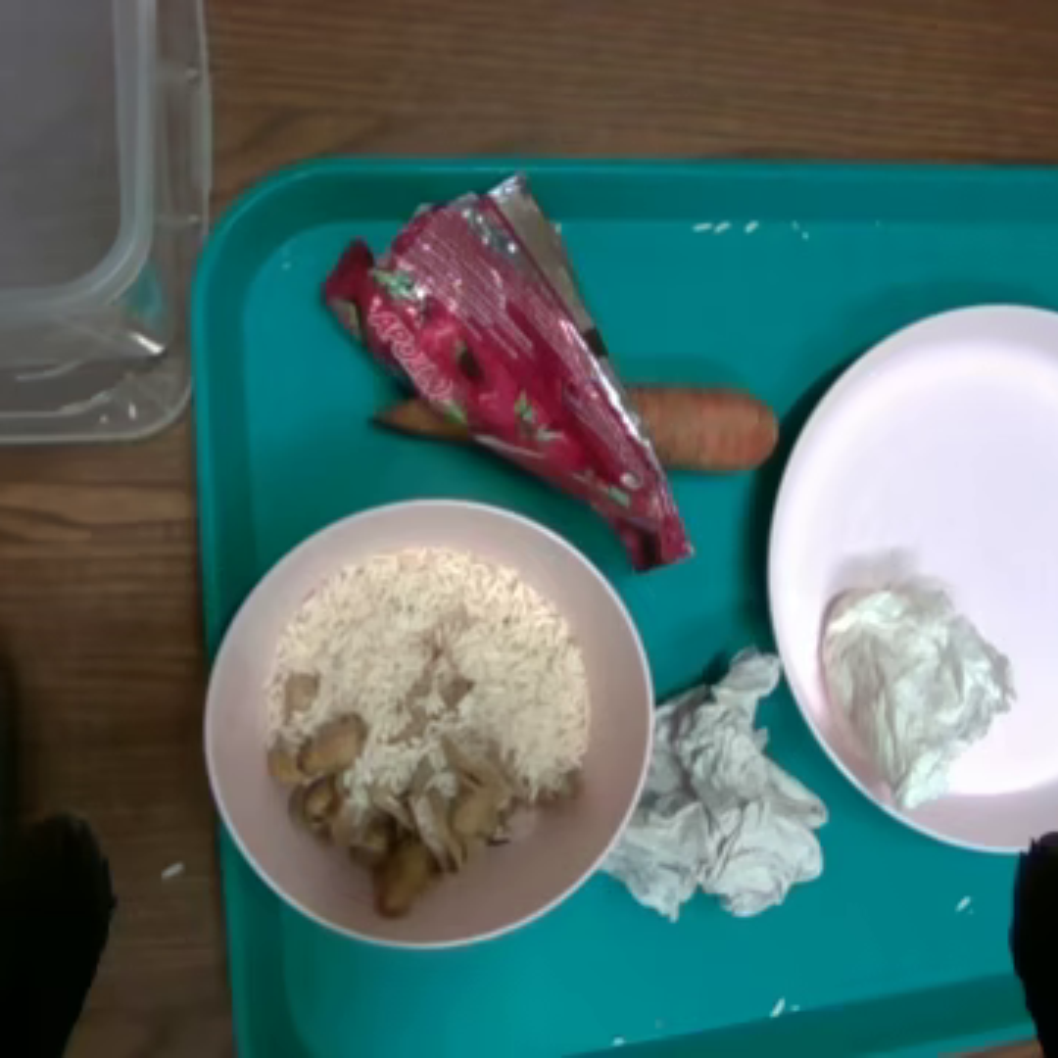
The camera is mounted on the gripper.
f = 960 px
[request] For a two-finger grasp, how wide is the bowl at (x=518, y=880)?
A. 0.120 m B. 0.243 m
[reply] A. 0.120 m
